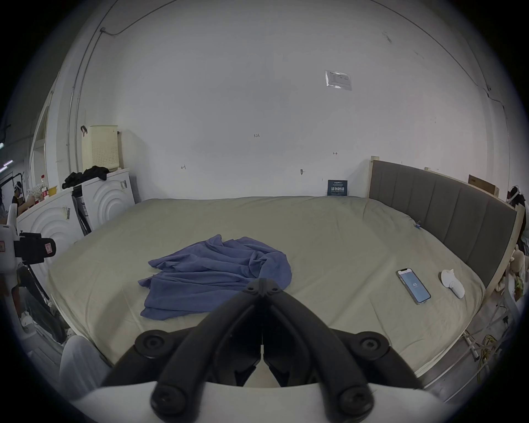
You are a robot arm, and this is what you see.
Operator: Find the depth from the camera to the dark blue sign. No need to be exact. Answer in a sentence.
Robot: The dark blue sign lies at roughly 47 inches from the camera.
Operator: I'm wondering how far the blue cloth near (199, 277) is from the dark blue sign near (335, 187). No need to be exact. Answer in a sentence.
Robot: The straight-line distance between the dark blue sign near (335, 187) and the blue cloth near (199, 277) is 46 inches.
